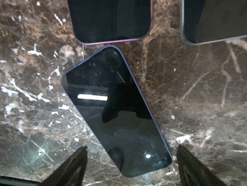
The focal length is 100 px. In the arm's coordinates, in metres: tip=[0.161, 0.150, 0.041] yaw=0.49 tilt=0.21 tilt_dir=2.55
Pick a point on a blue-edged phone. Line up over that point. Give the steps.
Blue-edged phone: pixel (115, 112)
Going straight down, the gripper lands at: (133, 129)
Gap right in the picture ≈ -0.021 m
Gap up in the picture ≈ 0.020 m
Picture right, in the arm's axes = (cos(yaw), sin(yaw)) = (cos(0.49), sin(0.49)) = (0.882, 0.471)
Picture up, in the arm's axes = (-sin(yaw), cos(yaw)) = (-0.471, 0.882)
Move = gap right × picture right + gap up × picture up = -0.021 × (0.882, 0.471) + 0.020 × (-0.471, 0.882) = (-0.028, 0.008) m
Target = tip + move = (0.161, 0.150) + (-0.028, 0.008) = (0.133, 0.158) m
Distance to move = √((-0.028)² + 0.008²) = 0.029 m
Lined up before moving (within 0.02 m)? 0.029 ≥ 0.02, so no
